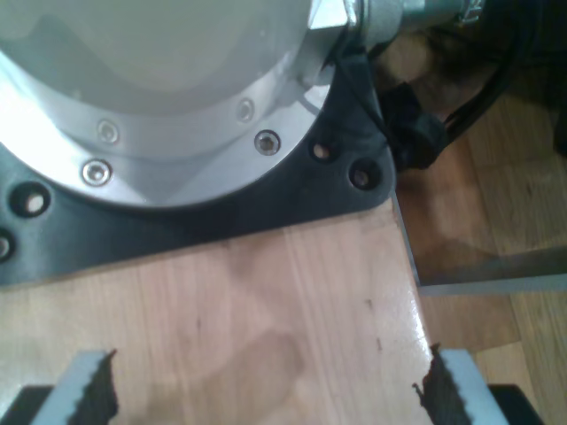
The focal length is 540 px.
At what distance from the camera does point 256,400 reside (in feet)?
0.58

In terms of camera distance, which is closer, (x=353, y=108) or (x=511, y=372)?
(x=353, y=108)

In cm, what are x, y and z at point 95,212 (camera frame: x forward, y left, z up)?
(17.2, 6.0, 0.1)

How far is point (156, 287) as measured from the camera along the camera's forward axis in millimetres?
176

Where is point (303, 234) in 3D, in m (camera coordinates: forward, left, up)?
(0.187, -0.007, -0.006)

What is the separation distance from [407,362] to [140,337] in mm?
90

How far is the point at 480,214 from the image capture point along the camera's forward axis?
3.278 feet

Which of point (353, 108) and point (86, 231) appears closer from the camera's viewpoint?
point (86, 231)

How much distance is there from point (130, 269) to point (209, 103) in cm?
6.6

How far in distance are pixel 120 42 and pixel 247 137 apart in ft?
0.23

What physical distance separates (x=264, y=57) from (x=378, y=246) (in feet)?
0.28

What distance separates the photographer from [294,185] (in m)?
0.18

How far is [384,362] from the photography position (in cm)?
18.5

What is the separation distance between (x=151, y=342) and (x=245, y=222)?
0.160 feet

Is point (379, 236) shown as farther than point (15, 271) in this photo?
Yes

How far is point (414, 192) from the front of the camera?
98.3cm

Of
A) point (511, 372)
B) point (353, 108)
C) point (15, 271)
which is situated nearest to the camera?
point (15, 271)

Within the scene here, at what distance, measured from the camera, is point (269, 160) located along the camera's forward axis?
0.17 meters

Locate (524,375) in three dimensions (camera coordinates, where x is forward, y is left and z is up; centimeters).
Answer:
(96.1, -42.4, -28.1)

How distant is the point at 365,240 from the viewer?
190mm

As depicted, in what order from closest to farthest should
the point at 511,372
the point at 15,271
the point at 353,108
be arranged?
the point at 15,271 < the point at 353,108 < the point at 511,372

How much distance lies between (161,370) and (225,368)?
20 millimetres

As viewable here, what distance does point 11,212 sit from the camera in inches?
6.62
